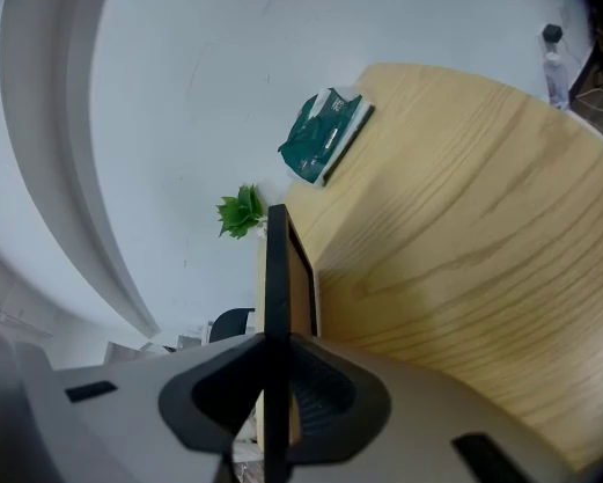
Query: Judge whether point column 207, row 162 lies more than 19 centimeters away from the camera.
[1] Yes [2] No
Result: 1
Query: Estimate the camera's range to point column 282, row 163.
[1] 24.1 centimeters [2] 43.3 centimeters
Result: 2
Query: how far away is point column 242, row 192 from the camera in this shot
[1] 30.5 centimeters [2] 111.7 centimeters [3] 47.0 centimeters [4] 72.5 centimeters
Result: 3
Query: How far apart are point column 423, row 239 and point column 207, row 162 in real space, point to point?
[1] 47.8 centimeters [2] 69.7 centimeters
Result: 1
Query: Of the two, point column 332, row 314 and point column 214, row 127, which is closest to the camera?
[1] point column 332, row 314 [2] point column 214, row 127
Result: 1
